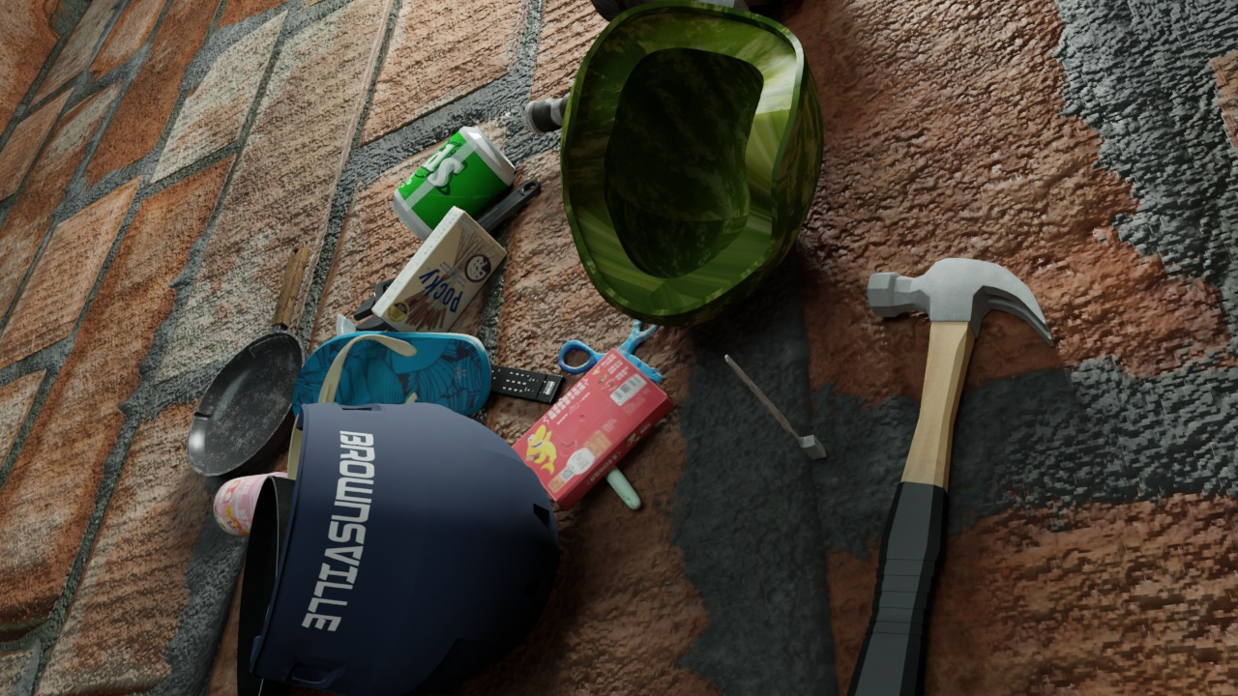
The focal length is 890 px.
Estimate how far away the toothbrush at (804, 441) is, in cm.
61.3
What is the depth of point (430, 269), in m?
0.98
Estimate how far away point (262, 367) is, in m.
1.14
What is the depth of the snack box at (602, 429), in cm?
78.7
